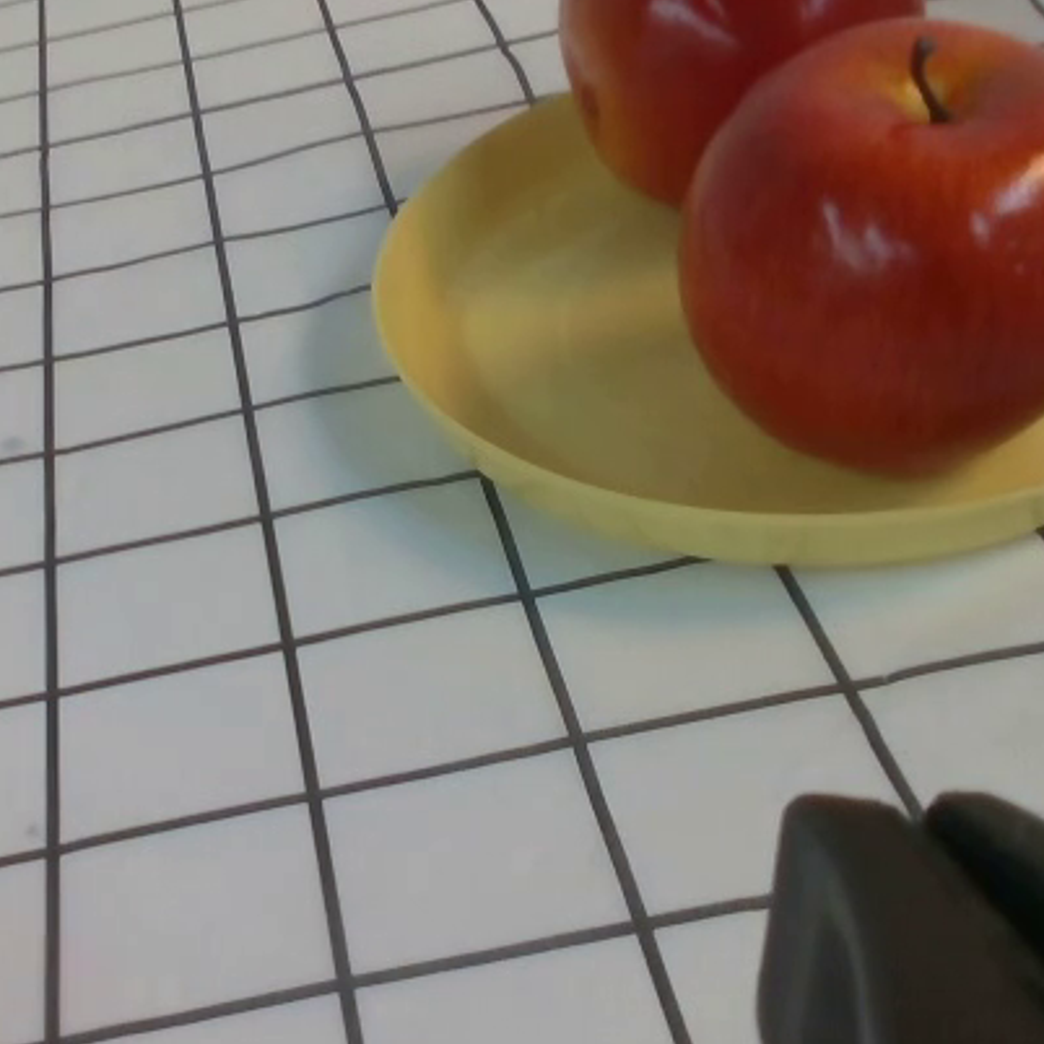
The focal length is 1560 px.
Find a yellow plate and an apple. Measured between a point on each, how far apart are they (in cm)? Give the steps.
Yellow plate: pixel (525, 281), depth ≈ 37.9 cm
Apple: pixel (907, 242), depth ≈ 25.8 cm
Gap in the image plane ≈ 4.7 cm
Depth gap = 37.9 − 25.8 = 12.1 cm
Straight-line distance = √(gap in the image plane² + depth gap²) = √(4.7² + 12.1²) = 13.0 cm
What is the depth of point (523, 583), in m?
0.309
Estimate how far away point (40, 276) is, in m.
0.431
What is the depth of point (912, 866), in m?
0.100
